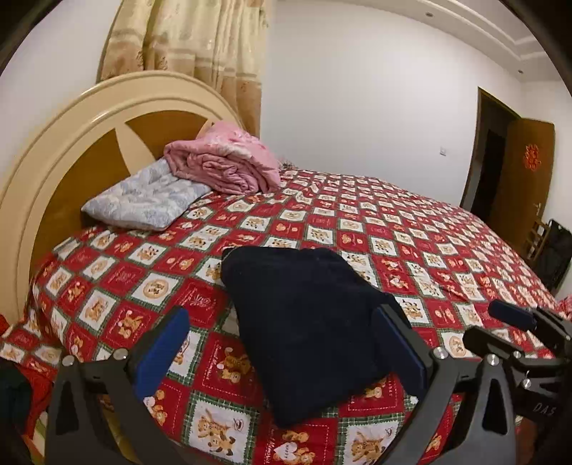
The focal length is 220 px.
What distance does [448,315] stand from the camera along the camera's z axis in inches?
13.59

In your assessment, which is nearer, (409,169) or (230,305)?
(230,305)

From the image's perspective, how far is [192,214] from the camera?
2.131ft

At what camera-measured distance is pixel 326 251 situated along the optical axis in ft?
1.389

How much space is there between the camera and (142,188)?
2.192 ft

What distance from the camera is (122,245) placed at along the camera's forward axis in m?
0.451

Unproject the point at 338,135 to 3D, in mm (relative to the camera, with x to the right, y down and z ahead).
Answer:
(590, -1095, 1971)

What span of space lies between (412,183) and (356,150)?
746mm

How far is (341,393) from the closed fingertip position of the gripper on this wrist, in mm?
162

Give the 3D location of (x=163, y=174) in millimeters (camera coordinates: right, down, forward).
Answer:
(-477, -283, 772)

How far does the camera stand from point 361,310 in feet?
0.931

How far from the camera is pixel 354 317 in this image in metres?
0.275

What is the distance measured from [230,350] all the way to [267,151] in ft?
3.306

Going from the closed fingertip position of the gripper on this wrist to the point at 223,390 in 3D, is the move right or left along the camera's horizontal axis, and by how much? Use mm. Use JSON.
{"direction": "left", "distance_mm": 72}

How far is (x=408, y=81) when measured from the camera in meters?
1.519

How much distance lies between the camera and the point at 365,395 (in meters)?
0.220

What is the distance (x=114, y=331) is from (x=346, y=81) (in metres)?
2.455

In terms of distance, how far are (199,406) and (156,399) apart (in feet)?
0.202

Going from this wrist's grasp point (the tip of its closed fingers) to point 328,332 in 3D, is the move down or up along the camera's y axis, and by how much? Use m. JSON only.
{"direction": "down", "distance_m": 0.077}

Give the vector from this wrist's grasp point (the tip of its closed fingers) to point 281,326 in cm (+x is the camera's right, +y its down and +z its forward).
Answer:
(0.2, 6.5, 11.9)

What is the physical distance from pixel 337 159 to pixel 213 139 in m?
1.589

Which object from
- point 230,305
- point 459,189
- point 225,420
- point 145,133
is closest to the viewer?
point 225,420

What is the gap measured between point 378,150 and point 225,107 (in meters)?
1.594

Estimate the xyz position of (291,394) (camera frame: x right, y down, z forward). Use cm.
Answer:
(1.2, 15.3, 18.5)

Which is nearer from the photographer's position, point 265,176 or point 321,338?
point 321,338

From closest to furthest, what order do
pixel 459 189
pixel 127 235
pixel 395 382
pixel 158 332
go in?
1. pixel 158 332
2. pixel 395 382
3. pixel 127 235
4. pixel 459 189

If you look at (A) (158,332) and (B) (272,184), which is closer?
(A) (158,332)
